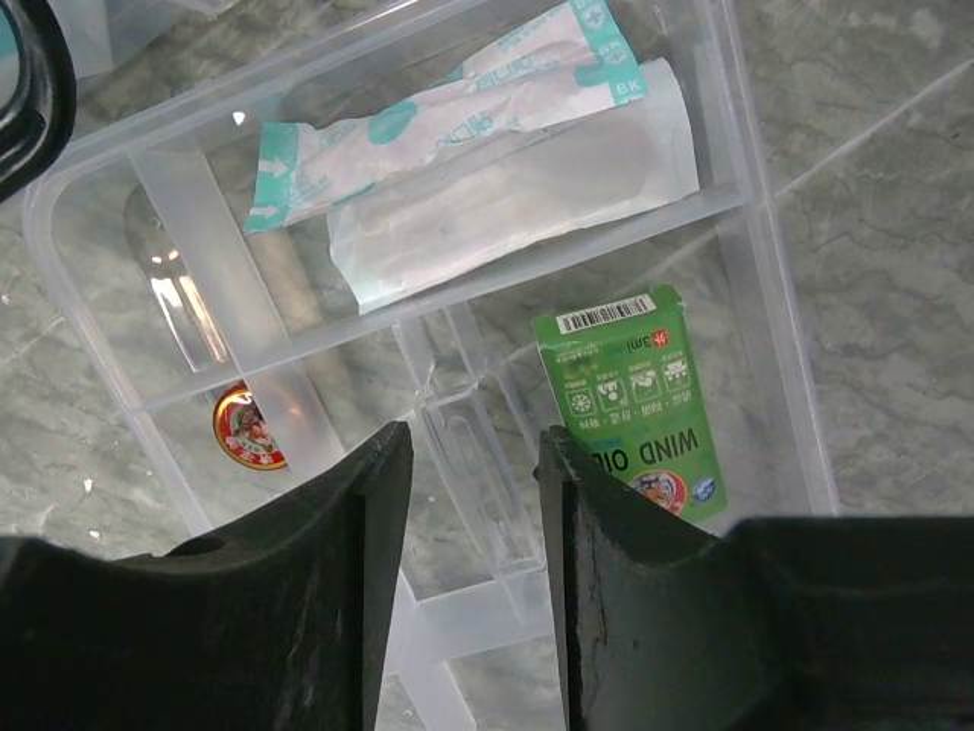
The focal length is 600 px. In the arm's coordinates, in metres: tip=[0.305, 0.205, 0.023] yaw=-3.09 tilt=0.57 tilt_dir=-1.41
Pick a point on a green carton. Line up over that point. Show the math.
Green carton: at (617, 358)
Where the gripper would land: (491, 405)
Offset right in the image ≈ 0.031 m
Offset up in the image ≈ 0.019 m
Image right, in the arm's axes = (cos(yaw), sin(yaw)) = (cos(-3.09), sin(-3.09)) = (-0.999, -0.052)
Image up, in the arm's axes = (-sin(yaw), cos(yaw)) = (0.052, -0.999)
Move = offset right · image right + offset up · image up = 0.031 · (-0.999, -0.052) + 0.019 · (0.052, -0.999) = (-0.030, -0.021) m
Target = tip + move = (0.305, 0.205) + (-0.030, -0.021) = (0.275, 0.184) m
Distance to move = √((-0.030)² + (-0.021)²) = 0.037 m
Lined up already (within 0.02 m)? 0.037 ≥ 0.02, so no
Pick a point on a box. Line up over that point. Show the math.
Box: at (184, 308)
Where the gripper would land: (491, 405)
Offset right in the image ≈ -0.083 m
Offset up in the image ≈ 0.025 m
Image right, in the arm's axes = (cos(yaw), sin(yaw)) = (cos(-3.09), sin(-3.09)) = (-0.999, -0.052)
Image up, in the arm's axes = (-sin(yaw), cos(yaw)) = (0.052, -0.999)
Move = offset right · image right + offset up · image up = -0.083 · (-0.999, -0.052) + 0.025 · (0.052, -0.999) = (0.084, -0.021) m
Target = tip + move = (0.305, 0.205) + (0.084, -0.021) = (0.389, 0.184) m
Distance to move = √(0.084² + (-0.021)²) = 0.087 m
Lined up already (within 0.02 m)? 0.087 ≥ 0.02, so no
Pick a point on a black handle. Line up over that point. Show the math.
Black handle: at (38, 114)
Where the gripper would land: (491, 405)
Offset right in the image ≈ -0.053 m
Offset up in the image ≈ 0.069 m
Image right, in the arm's axes = (cos(yaw), sin(yaw)) = (cos(-3.09), sin(-3.09)) = (-0.999, -0.052)
Image up, in the arm's axes = (-sin(yaw), cos(yaw)) = (0.052, -0.999)
Move = offset right · image right + offset up · image up = -0.053 · (-0.999, -0.052) + 0.069 · (0.052, -0.999) = (0.057, -0.066) m
Target = tip + move = (0.305, 0.205) + (0.057, -0.066) = (0.362, 0.139) m
Distance to move = √(0.057² + (-0.066)²) = 0.087 m
Lined up already (within 0.02 m)? 0.087 ≥ 0.02, so no
